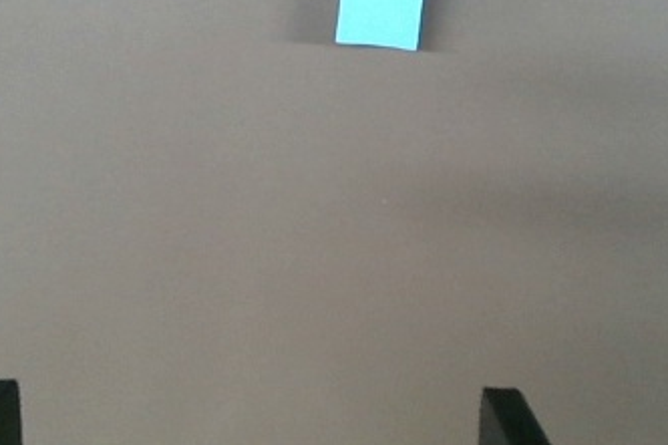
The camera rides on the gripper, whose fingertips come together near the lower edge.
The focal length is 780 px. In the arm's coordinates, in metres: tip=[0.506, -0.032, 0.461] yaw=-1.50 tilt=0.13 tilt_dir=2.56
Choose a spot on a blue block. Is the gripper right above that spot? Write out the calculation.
Blue block: pixel (381, 3)
Where the gripper would land: (331, 106)
Offset right in the picture ≈ 0.038 m
Offset up in the picture ≈ 0.082 m
Picture right, in the arm's axes = (cos(yaw), sin(yaw)) = (cos(-1.50), sin(-1.50)) = (0.071, -0.997)
Picture up, in the arm's axes = (-sin(yaw), cos(yaw)) = (0.997, 0.071)
Move = offset right × picture right + offset up × picture up = 0.038 × (0.071, -0.997) + 0.082 × (0.997, 0.071) = (0.084, -0.032) m
Goal = tip + move = (0.506, -0.032) + (0.084, -0.032) = (0.590, -0.064) m
Distance to move = √(0.084² + (-0.032)²) = 0.090 m
Lined up (within 0.02 m)? 0.090 ≥ 0.02, so no
